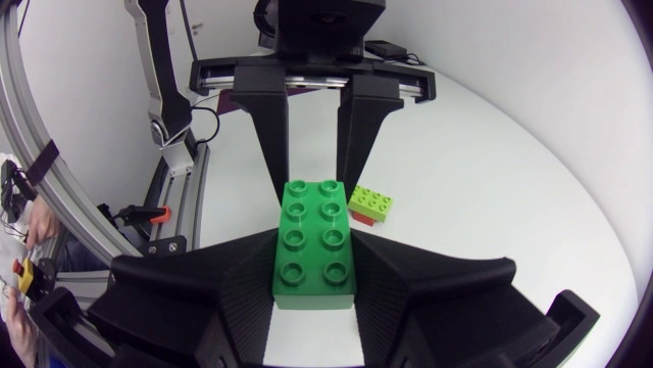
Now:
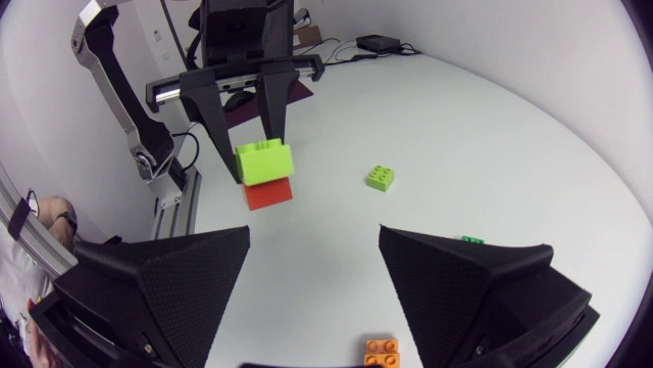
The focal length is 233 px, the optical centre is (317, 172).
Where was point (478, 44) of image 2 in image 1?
[480, 65]
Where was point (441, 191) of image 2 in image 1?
[434, 188]
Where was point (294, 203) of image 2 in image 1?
hidden
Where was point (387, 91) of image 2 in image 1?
hidden
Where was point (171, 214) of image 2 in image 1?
[182, 183]
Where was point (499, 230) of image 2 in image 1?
[481, 226]
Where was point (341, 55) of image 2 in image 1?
hidden
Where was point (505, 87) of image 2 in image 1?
[499, 107]
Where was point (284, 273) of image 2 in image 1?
hidden
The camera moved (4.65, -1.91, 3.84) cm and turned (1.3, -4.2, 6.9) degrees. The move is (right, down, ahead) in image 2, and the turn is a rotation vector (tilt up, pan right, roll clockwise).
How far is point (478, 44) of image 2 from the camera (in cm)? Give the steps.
In image 1: (480, 65)
Lens distortion: too large to triangulate
Depth by eye ≈ 52.7 cm
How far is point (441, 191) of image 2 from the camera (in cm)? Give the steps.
In image 1: (434, 188)
Lens distortion: too large to triangulate
Depth by eye ≈ 31.1 cm
